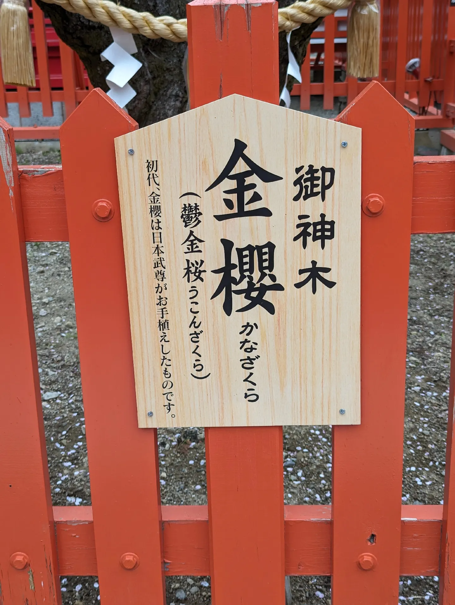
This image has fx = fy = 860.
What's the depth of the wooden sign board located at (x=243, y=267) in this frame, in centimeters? 116.5
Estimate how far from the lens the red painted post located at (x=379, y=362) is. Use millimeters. 1202
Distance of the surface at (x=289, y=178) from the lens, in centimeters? 113.4
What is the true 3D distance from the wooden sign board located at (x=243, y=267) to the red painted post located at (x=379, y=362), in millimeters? 235
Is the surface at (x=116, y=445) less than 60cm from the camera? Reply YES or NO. NO
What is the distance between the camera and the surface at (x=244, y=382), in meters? 1.204
